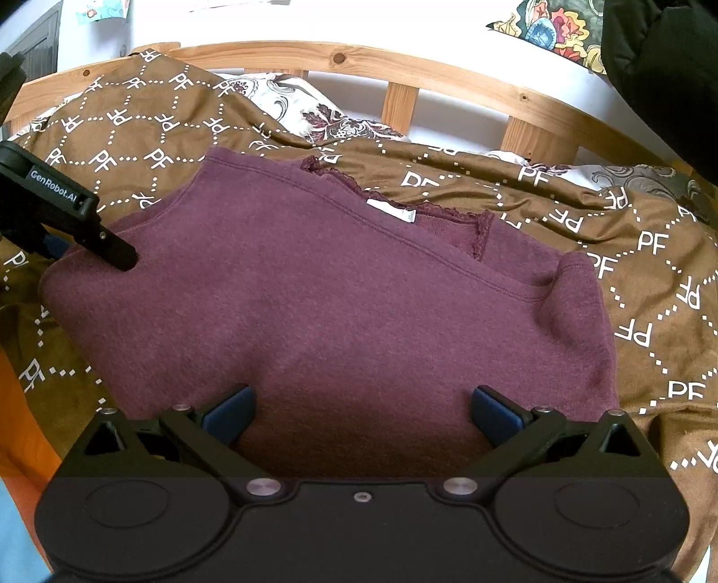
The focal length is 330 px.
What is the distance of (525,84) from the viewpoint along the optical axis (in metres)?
0.404

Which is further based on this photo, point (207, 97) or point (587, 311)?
point (207, 97)

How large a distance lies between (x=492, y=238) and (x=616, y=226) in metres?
0.134

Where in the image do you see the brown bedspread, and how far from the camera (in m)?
(561, 211), 0.280 m

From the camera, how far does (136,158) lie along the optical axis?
29.4 cm

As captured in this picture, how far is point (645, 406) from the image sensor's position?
0.153 metres

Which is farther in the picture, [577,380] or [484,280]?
[484,280]

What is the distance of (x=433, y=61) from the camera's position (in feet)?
1.268

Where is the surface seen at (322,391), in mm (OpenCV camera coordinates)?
(-20, 39, 156)

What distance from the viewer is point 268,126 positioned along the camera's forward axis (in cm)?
38.7

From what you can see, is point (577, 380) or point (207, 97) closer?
point (577, 380)

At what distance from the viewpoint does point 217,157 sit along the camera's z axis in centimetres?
28.3

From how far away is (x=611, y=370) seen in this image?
0.154m

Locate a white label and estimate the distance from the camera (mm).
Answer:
[391, 210], 283 mm

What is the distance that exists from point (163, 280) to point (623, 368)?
0.328 meters

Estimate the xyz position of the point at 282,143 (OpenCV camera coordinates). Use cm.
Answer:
(-10.7, -21.9, 39.5)

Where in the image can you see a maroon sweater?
(322, 287)

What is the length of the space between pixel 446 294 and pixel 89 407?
248 mm

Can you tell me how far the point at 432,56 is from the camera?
1.375 ft

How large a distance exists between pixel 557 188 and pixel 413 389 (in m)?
0.260

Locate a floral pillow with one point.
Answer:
[313, 112]

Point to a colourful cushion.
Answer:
(552, 32)

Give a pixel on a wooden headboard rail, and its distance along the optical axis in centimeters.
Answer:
(404,62), 39.8 centimeters
